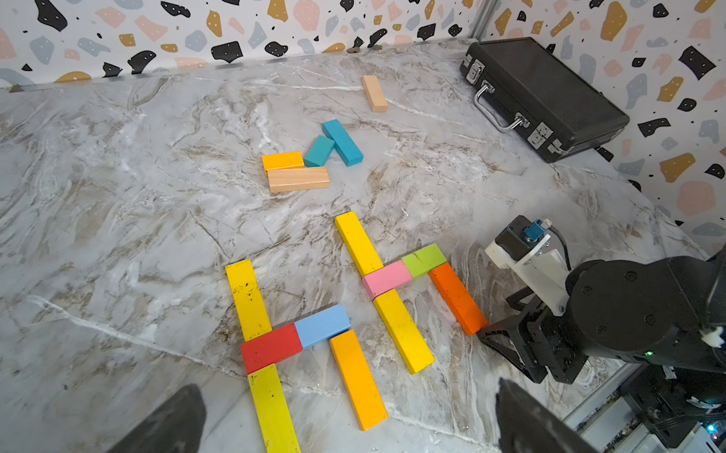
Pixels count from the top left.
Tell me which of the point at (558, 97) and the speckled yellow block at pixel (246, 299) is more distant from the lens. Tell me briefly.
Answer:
The point at (558, 97), I'd say.
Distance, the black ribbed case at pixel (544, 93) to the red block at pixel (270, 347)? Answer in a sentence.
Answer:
It's about 643mm.
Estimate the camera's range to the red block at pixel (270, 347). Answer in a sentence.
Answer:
The camera is 308mm from the red block at pixel (270, 347).
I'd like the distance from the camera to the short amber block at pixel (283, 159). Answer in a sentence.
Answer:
It's about 444mm away.
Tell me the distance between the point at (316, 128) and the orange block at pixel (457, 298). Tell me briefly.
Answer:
Looks like 344mm.
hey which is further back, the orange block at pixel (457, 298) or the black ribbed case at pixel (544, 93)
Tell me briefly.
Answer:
The black ribbed case, I'd say.
